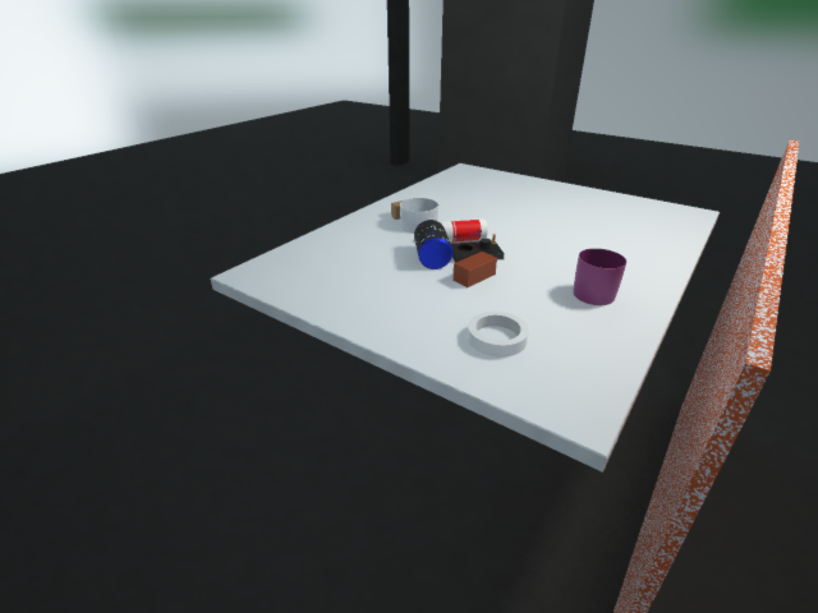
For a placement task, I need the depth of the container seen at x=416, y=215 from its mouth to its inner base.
approximately 0.058 metres
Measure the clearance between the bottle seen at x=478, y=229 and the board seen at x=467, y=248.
approximately 0.023 metres
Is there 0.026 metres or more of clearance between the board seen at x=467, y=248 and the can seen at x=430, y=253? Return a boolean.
false
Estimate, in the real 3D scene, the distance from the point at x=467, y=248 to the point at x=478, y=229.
approximately 0.061 metres
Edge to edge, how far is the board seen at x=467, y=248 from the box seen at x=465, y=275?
approximately 0.030 metres
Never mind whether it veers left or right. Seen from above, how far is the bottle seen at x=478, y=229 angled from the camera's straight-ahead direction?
approximately 81°
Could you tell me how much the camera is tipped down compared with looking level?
approximately 32°
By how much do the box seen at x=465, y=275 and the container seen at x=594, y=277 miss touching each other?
approximately 0.158 metres
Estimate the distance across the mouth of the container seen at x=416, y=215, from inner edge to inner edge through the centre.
approximately 0.095 metres
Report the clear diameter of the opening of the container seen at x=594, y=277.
approximately 0.084 metres
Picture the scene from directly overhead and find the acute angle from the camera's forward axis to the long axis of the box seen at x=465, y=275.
approximately 49°
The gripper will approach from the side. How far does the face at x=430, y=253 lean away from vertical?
approximately 0°
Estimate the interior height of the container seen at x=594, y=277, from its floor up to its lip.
approximately 0.078 metres
